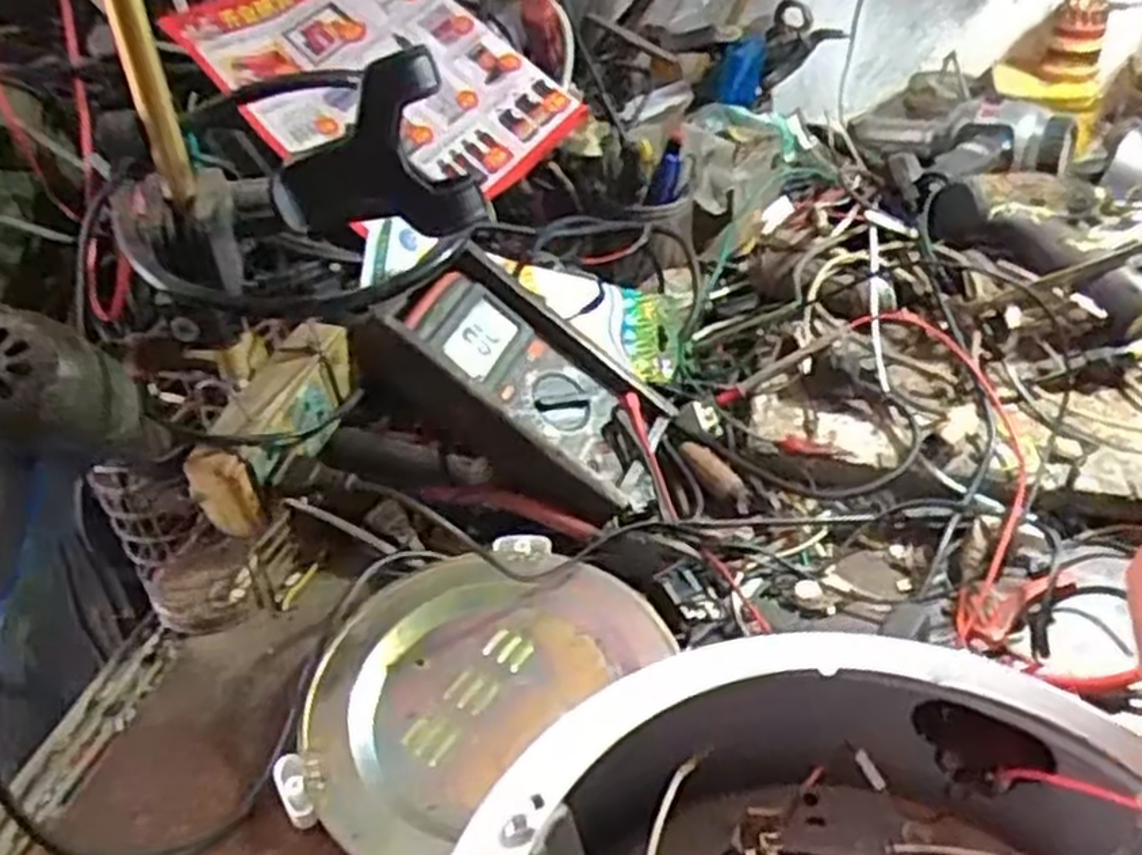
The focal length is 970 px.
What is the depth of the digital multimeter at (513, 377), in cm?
66.2
